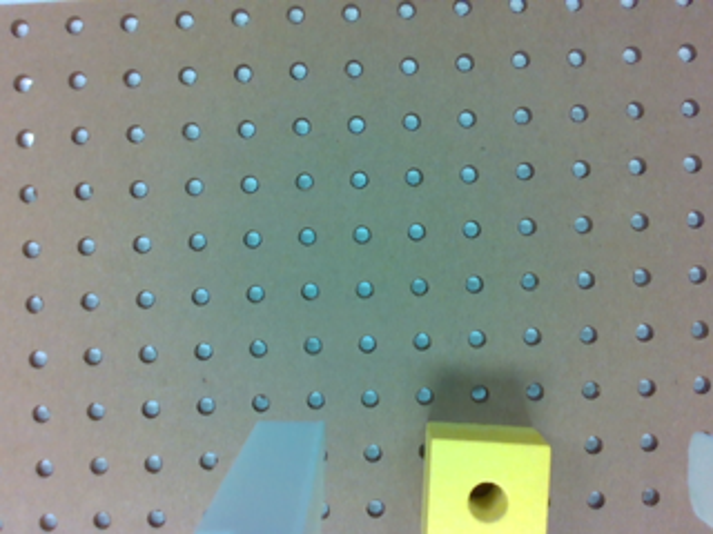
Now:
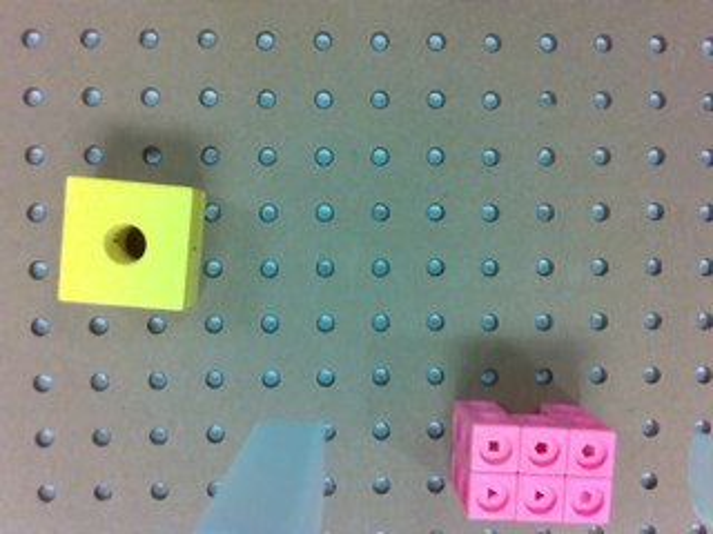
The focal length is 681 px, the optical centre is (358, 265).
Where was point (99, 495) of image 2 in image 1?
out of view
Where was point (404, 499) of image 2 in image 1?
out of view
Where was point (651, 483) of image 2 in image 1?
out of view
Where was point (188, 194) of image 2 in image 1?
[546, 452]
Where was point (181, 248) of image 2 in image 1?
[541, 503]
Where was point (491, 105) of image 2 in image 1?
out of view
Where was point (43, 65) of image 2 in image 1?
[377, 315]
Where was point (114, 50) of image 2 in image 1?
[443, 297]
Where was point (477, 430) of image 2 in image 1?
out of view
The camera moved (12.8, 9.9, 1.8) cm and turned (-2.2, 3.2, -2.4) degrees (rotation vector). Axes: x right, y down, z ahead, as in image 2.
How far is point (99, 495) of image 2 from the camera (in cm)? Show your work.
In image 1: out of view, so can't triangulate
Depth by eye ≈ 31.2 cm
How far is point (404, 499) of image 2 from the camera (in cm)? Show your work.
In image 1: out of view, so can't triangulate
Depth by eye ≈ 31.9 cm
